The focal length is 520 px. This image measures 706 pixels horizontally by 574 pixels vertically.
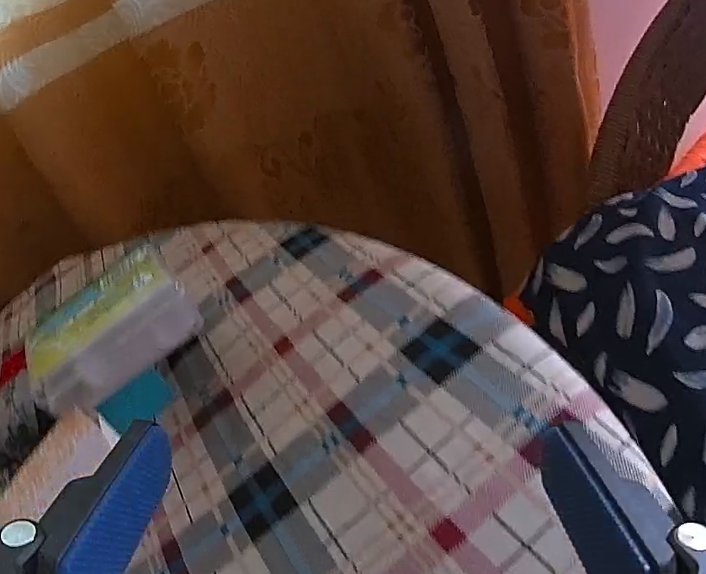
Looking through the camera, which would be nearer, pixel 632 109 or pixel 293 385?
pixel 293 385

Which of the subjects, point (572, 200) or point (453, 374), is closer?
point (453, 374)

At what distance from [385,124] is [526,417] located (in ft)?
1.143

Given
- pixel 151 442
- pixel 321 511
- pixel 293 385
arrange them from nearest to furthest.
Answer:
pixel 151 442 → pixel 321 511 → pixel 293 385

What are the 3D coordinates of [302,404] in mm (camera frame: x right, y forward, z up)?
(-19, 190, -44)

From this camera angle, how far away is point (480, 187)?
447 mm

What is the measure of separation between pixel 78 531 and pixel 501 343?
0.474 ft

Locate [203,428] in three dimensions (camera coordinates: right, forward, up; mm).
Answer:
(-62, 201, -58)

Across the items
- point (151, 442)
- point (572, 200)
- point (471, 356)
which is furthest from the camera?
point (572, 200)

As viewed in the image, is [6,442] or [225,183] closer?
[6,442]

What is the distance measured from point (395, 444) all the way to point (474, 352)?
0.140 feet

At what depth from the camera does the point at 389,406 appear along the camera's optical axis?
0.173 meters

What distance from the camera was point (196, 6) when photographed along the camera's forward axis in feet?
1.137

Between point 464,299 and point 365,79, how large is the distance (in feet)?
0.964

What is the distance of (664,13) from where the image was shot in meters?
0.321

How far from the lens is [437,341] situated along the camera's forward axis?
18.6cm

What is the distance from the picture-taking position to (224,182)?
0.421 metres

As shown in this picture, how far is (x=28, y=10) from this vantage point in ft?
1.065

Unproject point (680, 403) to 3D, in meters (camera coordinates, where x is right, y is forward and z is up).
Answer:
(0.157, 0.208, -0.056)

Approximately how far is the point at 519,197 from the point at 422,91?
0.394 ft

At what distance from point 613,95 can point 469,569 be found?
1.145 feet

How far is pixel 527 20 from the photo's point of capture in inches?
12.68

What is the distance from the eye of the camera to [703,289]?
0.234 m
